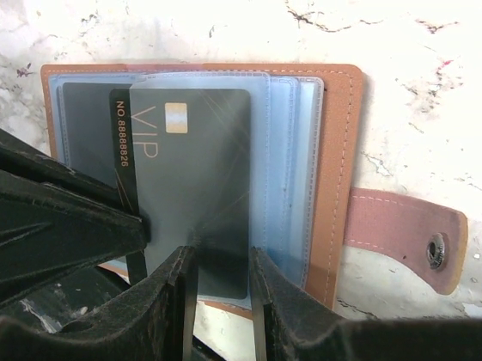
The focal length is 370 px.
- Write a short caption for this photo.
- Gripper over an open card holder
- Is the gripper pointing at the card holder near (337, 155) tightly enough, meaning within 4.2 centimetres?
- No
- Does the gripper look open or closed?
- Open
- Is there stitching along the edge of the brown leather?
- Yes
